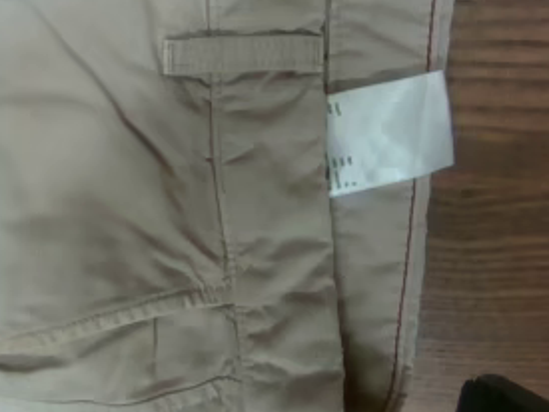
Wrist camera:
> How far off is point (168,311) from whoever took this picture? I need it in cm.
approx. 26 cm
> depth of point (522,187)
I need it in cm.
approx. 25 cm
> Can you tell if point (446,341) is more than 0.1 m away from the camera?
yep
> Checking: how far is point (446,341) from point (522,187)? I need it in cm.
approx. 7 cm
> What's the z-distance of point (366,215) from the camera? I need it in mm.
approx. 255 mm
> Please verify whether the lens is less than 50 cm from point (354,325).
yep
